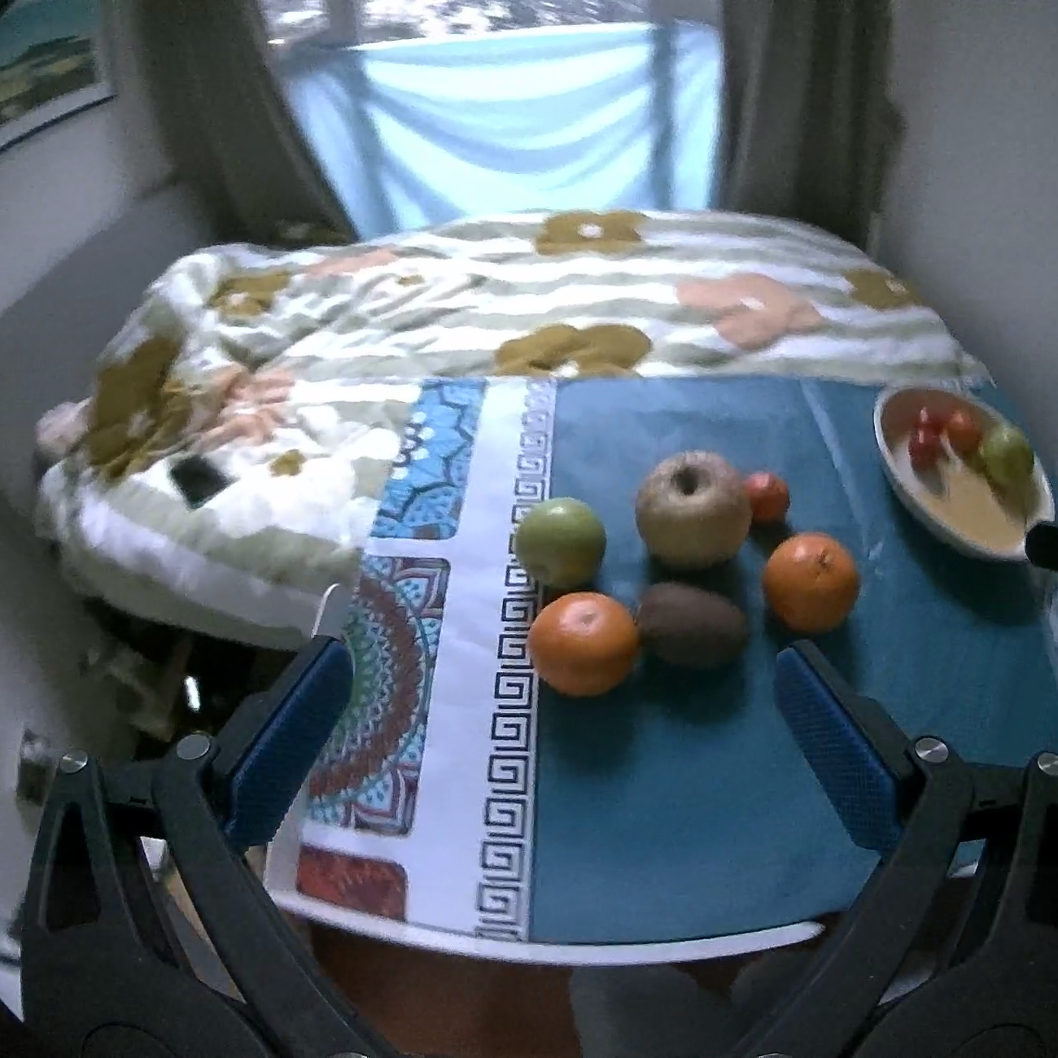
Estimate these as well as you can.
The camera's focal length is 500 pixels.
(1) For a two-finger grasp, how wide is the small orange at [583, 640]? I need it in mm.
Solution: 56 mm.
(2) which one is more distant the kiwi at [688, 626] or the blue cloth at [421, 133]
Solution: The blue cloth.
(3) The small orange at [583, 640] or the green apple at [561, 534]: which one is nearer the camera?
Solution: The small orange.
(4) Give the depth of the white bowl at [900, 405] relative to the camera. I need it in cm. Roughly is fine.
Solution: 38 cm.
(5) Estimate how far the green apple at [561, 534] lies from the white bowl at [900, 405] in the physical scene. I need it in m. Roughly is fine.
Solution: 0.34 m.
